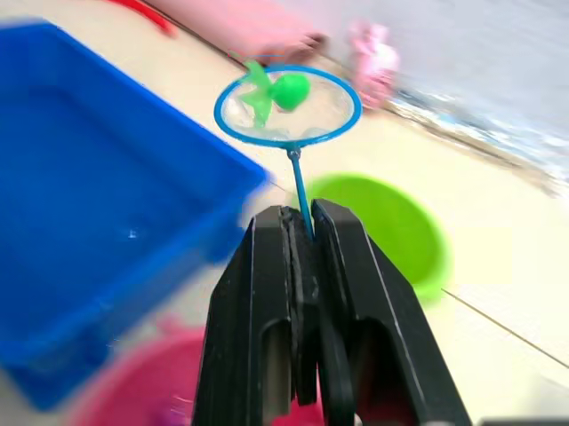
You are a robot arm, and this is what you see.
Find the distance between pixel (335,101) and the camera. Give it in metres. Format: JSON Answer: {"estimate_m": 0.179}
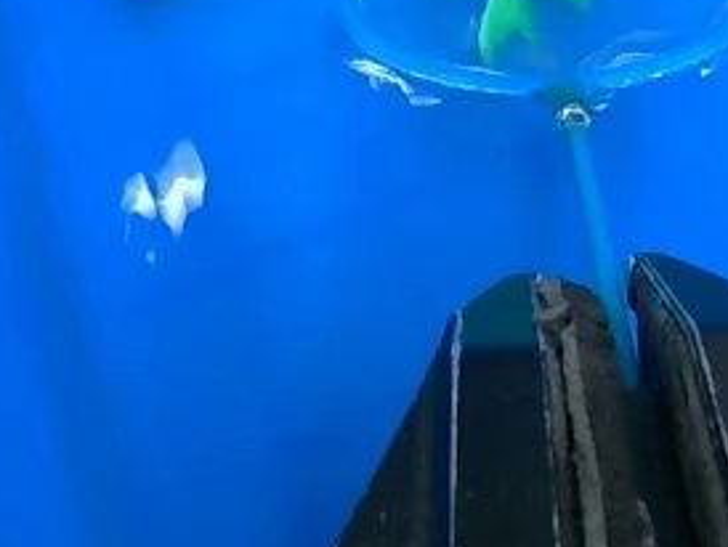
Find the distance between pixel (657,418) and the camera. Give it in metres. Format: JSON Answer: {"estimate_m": 0.072}
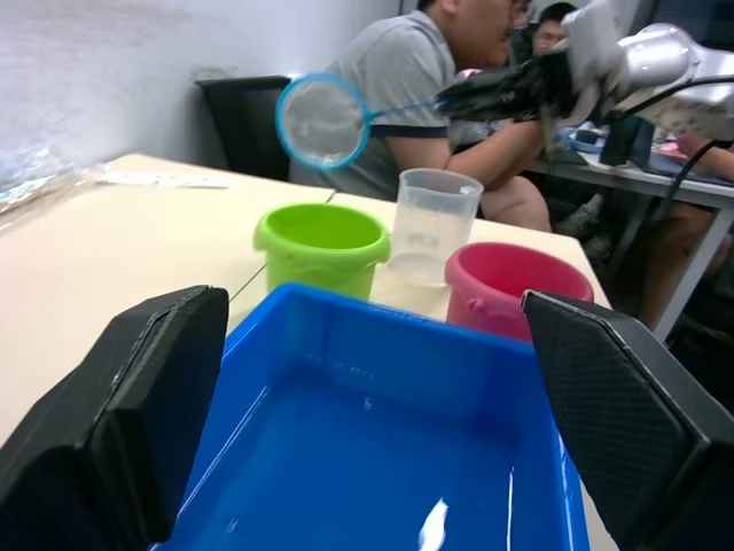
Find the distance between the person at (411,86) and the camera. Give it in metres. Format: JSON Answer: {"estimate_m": 0.875}
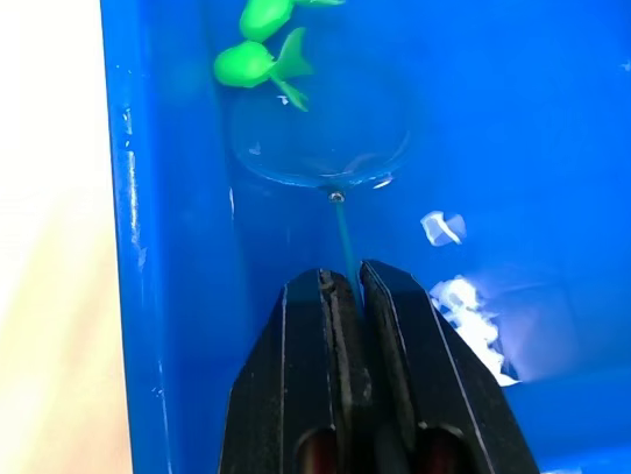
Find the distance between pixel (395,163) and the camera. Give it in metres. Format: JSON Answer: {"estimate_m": 0.154}
